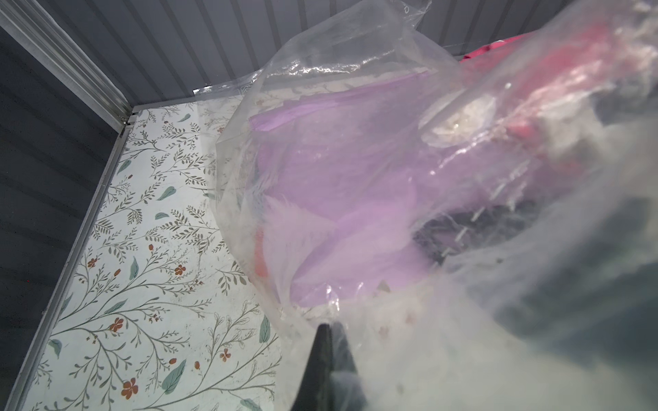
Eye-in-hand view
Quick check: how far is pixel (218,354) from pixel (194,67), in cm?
Around 49.4 centimetres, point to point.
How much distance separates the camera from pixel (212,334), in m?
The depth is 0.277 metres.
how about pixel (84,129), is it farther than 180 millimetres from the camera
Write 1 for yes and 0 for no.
1
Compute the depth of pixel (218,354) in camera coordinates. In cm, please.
Pixel (218,354) sits about 26.7 centimetres away.
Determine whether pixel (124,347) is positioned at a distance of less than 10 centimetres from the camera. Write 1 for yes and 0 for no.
0
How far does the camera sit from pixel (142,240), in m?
0.343 metres.
